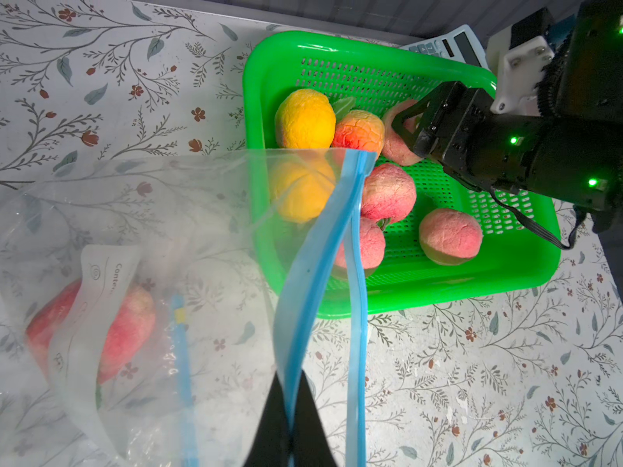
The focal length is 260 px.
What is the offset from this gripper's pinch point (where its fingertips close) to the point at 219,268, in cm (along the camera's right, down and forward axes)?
(-9.5, -1.4, 18.6)

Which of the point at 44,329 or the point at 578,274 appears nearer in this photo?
the point at 44,329

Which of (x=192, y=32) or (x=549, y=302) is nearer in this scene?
(x=192, y=32)

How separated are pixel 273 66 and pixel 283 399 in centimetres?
27.6

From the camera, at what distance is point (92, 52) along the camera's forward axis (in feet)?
0.919

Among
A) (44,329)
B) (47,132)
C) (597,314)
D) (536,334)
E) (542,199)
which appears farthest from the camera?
(597,314)

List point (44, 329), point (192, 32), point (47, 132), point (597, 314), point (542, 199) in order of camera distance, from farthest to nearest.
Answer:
point (597, 314) → point (542, 199) → point (192, 32) → point (47, 132) → point (44, 329)

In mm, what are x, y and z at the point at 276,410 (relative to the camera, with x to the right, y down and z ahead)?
(-10, 46, 73)

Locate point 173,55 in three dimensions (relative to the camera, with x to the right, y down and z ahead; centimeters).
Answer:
(-17.3, -20.9, 31.5)

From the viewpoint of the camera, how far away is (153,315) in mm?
252

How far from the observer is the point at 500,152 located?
0.224 m

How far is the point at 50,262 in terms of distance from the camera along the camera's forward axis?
0.229m

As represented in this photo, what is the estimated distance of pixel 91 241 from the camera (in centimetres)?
24.7

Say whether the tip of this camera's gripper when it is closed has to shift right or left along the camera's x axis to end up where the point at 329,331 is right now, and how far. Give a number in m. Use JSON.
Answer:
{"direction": "right", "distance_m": 0.028}

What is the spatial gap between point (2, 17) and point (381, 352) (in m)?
0.553

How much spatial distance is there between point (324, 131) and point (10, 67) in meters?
0.333

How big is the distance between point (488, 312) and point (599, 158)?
0.292 m

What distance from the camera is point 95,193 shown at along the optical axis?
0.253 meters

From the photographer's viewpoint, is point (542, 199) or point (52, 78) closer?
point (52, 78)

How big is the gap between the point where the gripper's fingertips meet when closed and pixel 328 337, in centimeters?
23.0

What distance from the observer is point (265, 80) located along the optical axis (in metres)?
0.257

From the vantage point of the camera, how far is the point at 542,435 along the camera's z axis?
0.399 meters

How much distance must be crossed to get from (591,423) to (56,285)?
29.04 inches

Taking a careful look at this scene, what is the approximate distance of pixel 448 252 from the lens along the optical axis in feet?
1.068

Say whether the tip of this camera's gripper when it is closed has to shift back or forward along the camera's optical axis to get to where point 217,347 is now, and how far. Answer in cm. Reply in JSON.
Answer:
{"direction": "forward", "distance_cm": 16.7}

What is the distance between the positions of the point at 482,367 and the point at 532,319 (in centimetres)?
13.0

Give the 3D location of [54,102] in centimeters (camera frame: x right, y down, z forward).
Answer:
(-27.3, -13.0, 25.7)
